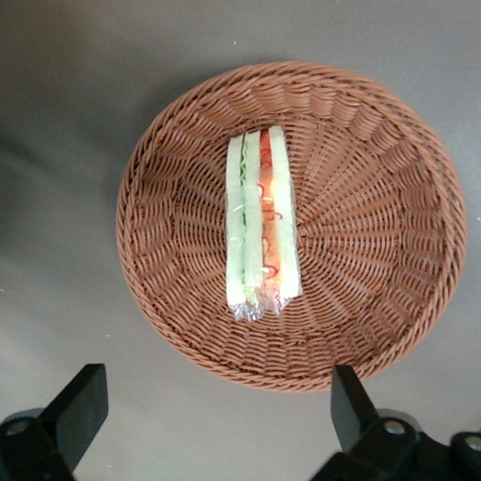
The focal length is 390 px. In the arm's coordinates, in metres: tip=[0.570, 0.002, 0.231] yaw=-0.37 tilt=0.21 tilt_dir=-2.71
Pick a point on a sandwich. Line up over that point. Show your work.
Sandwich: pixel (261, 225)
Going straight down, the gripper lands at: (256, 271)
Error right in the picture ≈ 0.000 m
Error up in the picture ≈ 0.026 m
Picture right, in the arm's axes = (cos(yaw), sin(yaw)) = (cos(-0.37), sin(-0.37)) = (0.932, -0.362)
Picture up, in the arm's axes = (-sin(yaw), cos(yaw)) = (0.362, 0.932)
Move = error right × picture right + error up × picture up = 0.000 × (0.932, -0.362) + 0.026 × (0.362, 0.932) = (0.009, 0.024) m
Goal = tip + move = (0.570, 0.002) + (0.009, 0.024) = (0.579, 0.026) m
Distance to move = √(0.009² + 0.024²) = 0.026 m
Lined up to begin with (within 0.02 m)? 0.026 ≥ 0.02, so no
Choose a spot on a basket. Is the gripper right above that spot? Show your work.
Basket: pixel (389, 200)
Going straight down, the gripper lands at: (256, 271)
Error right in the picture ≈ 0.105 m
Error up in the picture ≈ 0.029 m
Picture right, in the arm's axes = (cos(yaw), sin(yaw)) = (cos(-0.37), sin(-0.37)) = (0.932, -0.362)
Picture up, in the arm's axes = (-sin(yaw), cos(yaw)) = (0.362, 0.932)
Move = error right × picture right + error up × picture up = 0.105 × (0.932, -0.362) + 0.029 × (0.362, 0.932) = (0.108, -0.011) m
Goal = tip + move = (0.570, 0.002) + (0.108, -0.011) = (0.678, -0.009) m
Distance to move = √(0.108² + (-0.011)²) = 0.109 m
Lined up (within 0.02 m)? 0.109 ≥ 0.02, so no
